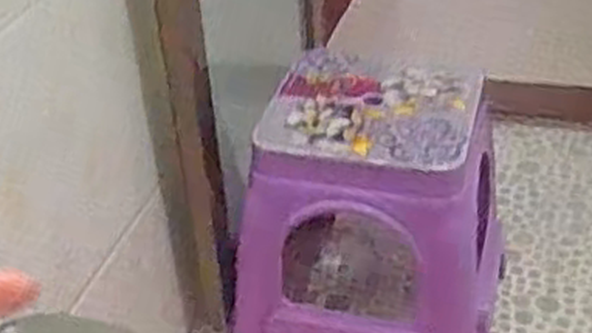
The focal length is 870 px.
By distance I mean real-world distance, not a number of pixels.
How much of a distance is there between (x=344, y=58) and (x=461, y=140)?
222mm

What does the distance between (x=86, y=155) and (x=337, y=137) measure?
27.6cm

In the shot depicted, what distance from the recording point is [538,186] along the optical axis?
1.411 meters

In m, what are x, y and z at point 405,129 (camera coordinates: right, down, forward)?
(0.121, -0.041, 0.969)

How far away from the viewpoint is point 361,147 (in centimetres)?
95.0

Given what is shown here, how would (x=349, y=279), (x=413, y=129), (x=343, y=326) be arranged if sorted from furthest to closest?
(x=349, y=279) → (x=343, y=326) → (x=413, y=129)

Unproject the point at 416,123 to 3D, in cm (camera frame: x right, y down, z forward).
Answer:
(13.4, -4.8, 97.8)

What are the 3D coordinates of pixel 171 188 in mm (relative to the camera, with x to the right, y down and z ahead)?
(-143, 25, 997)

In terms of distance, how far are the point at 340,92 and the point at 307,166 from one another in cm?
12.7

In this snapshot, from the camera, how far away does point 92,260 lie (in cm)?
90.2

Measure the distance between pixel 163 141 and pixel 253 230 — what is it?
14.6cm

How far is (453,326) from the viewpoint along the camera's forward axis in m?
1.020

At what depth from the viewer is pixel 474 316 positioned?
3.355 feet

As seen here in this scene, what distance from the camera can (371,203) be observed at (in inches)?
38.97

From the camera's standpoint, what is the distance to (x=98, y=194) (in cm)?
89.6

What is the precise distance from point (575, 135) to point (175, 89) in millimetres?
816

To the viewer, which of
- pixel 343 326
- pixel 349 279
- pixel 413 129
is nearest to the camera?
pixel 413 129

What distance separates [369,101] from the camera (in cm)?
102.2

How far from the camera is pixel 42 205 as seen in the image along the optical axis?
0.812m

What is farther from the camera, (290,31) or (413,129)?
(290,31)

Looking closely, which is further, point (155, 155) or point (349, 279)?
point (349, 279)

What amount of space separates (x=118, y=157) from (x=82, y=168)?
0.063 metres
